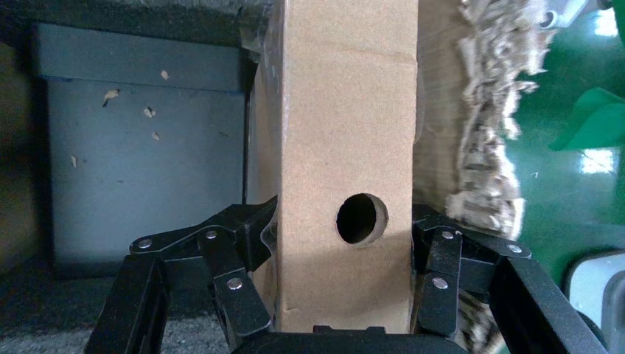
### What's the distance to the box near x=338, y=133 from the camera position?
roughly 112 millimeters

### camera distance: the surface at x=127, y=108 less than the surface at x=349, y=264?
no

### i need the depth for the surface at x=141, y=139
roughly 292 millimeters

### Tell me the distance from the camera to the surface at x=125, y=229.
roughly 299 millimeters

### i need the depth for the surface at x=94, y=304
roughly 243 millimeters

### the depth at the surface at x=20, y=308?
roughly 228 millimeters

